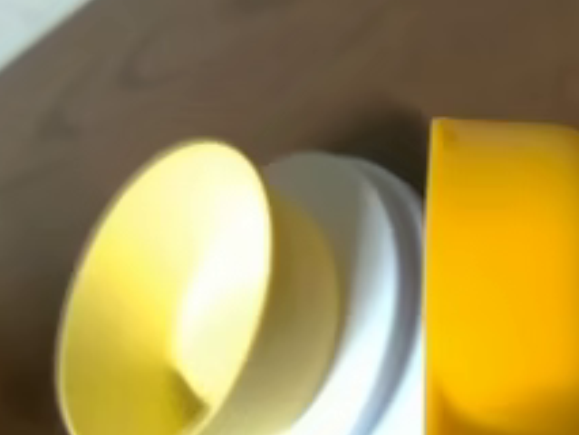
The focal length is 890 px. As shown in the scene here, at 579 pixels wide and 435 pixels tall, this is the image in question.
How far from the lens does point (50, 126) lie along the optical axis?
658mm

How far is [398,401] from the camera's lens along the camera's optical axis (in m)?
0.299

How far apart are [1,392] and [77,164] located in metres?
0.153

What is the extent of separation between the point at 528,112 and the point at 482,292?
248 millimetres

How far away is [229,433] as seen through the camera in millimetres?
289

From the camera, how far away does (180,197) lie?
1.151ft

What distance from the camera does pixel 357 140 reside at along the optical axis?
1.335 feet

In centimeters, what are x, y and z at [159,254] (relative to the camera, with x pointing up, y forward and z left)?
(-1.5, 36.6, 5.1)

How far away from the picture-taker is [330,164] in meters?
0.353

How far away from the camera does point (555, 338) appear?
0.104 m

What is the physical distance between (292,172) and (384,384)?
10.5 centimetres

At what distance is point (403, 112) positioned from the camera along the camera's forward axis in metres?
0.391

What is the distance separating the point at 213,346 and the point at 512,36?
176 millimetres

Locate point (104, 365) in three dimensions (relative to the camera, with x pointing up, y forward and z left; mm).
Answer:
(-59, 355, 71)

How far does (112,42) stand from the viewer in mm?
637

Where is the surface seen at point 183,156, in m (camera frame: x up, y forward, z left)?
(0.022, 0.338, 0.038)

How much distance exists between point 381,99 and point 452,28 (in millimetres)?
45

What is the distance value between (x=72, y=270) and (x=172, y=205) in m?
0.221
